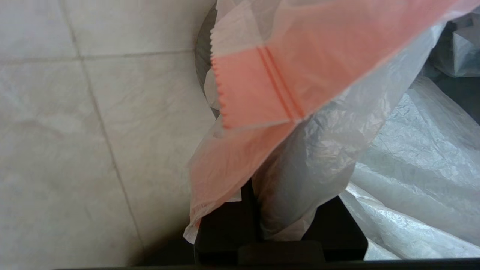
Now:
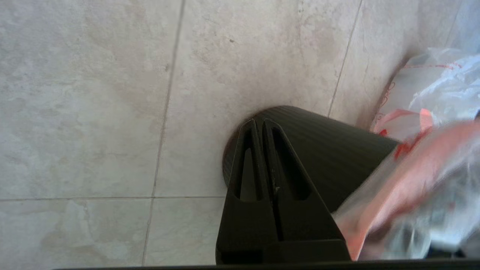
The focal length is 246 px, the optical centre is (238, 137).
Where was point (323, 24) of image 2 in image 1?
out of view
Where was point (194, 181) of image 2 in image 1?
[127, 32]
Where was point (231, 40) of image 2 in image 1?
out of view
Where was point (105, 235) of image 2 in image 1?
[45, 108]
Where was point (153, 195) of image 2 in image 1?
[80, 55]
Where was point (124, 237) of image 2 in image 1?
[69, 109]
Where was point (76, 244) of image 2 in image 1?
[17, 119]
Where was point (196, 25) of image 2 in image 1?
out of view
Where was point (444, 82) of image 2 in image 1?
out of view
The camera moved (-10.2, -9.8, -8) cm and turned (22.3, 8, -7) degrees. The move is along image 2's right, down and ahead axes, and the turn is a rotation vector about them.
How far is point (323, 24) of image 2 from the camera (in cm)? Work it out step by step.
In image 1: out of view, so can't triangulate
Estimated depth ≈ 41.1 cm
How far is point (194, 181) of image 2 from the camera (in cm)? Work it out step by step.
In image 1: (127, 32)
Lens distortion: small
Without the rotation = (127, 32) rotated by (-22.3, -8, 7) degrees = (103, 116)
Disparity in x = 103 − 194 = -91 px
Pixels from centre = 103 − 238 = -135 px
Depth = (focal length × move right − pixels from centre × move ahead) / disparity = (246 × (-10.2) − (-135) × (-8)) / (-91) = (-2509.2 − 1080) / (-91) = -3589.2 / (-91) = 39.4 cm
